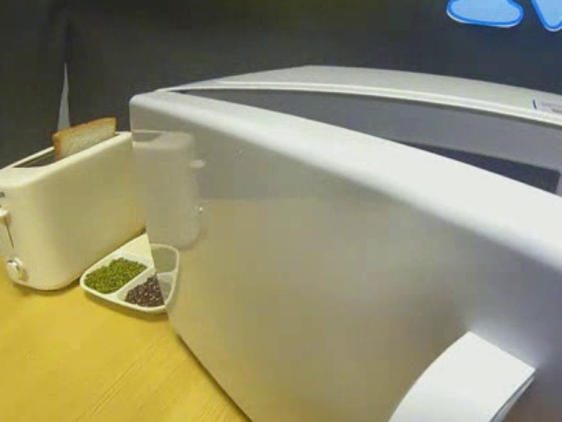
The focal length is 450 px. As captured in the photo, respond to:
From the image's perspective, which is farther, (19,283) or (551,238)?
(19,283)

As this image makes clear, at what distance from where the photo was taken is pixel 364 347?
0.479 ft

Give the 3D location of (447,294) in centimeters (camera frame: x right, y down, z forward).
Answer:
(4.4, 2.5, 11.1)

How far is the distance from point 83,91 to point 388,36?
0.728 meters

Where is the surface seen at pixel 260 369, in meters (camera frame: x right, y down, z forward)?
(-0.014, 0.098, 0.234)

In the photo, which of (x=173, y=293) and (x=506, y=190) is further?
(x=173, y=293)

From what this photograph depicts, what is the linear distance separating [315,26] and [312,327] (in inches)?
26.30

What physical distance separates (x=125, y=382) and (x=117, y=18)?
2.888 ft

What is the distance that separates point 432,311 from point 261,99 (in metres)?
0.199

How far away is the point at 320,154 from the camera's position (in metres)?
0.146

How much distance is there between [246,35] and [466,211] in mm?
762

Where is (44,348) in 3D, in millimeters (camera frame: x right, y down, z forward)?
(-264, 145, 417)

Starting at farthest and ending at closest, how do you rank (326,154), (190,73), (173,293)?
(190,73), (173,293), (326,154)

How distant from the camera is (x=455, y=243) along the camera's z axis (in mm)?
107

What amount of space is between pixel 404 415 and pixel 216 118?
164mm

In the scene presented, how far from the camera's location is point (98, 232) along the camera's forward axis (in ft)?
1.914

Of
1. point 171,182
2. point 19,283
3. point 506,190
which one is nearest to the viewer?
point 506,190

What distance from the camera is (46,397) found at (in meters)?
0.344

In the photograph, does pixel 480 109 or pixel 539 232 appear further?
pixel 480 109

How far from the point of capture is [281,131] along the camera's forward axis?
16.9 cm

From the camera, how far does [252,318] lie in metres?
0.221

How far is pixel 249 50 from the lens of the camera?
2.520 feet

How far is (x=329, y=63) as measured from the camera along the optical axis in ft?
2.327
